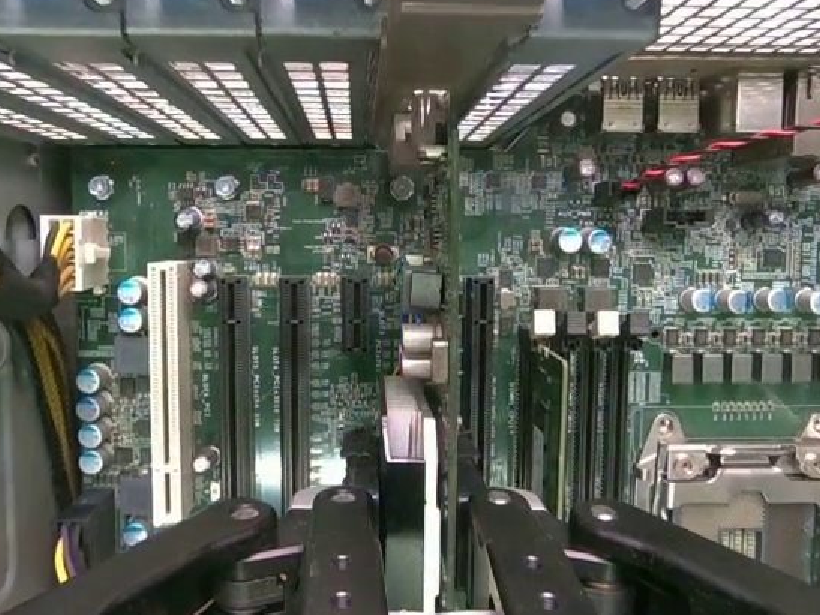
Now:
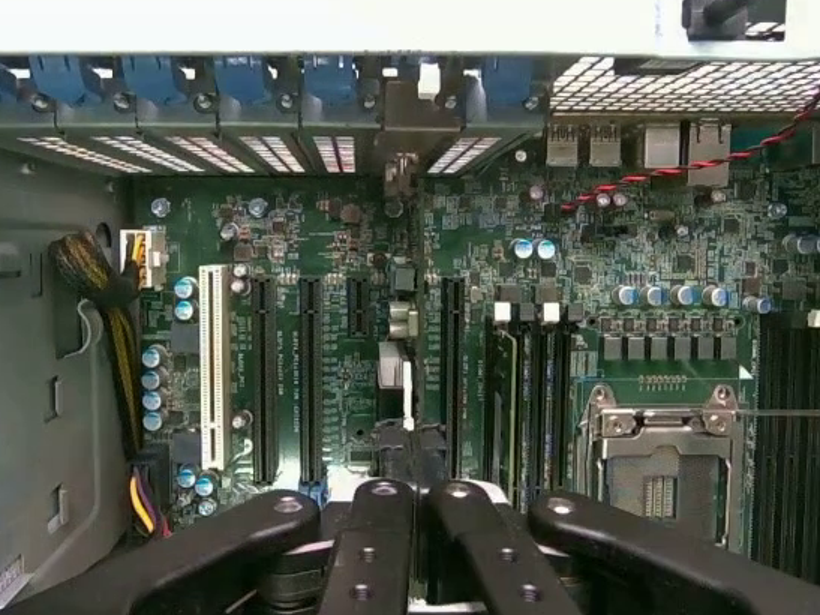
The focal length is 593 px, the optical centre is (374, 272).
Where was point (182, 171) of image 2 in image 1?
[125, 138]
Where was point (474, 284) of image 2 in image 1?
[505, 285]
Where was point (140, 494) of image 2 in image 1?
[67, 564]
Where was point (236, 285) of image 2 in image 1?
[197, 287]
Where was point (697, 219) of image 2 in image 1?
[790, 203]
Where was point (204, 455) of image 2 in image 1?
[156, 507]
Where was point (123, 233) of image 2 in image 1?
[45, 219]
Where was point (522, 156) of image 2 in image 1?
[570, 120]
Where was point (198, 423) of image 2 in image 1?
[150, 465]
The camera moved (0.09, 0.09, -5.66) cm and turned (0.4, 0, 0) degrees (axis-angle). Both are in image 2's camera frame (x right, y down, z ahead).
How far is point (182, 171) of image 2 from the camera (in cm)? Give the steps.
Same point in image 1: (125, 138)
Lens distortion: small
With the camera's turn undone = (125, 138) rotated by (-0.4, 0, 0) degrees = (125, 142)
Disparity in x = 125 - 182 = -57 px
Pixels from centre = 125 - 374 = -249 px
Depth = (focal length × move right - pixels from centre × move ahead) / disparity = (593 × 0.09 - (-249) × (-5.66)) / (-57) = (53.37 - 1409.34) / (-57) = -1355.97 / (-57) = 23.8 cm
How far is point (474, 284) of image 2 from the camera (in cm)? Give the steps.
Same point in image 1: (505, 285)
Lens distortion: small
With the camera's turn undone = (505, 285) rotated by (-0.4, 0, 0) degrees = (505, 289)
Disparity in x = 505 - 474 = 31 px
Pixels from centre = 505 - 374 = 131 px
Depth = (focal length × move right - pixels from centre × move ahead) / disparity = (593 × 0.09 - 131 × (-5.66)) / 31 = (53.37 - (-741.46)) / 31 = 794.83 / 31 = 25.6 cm
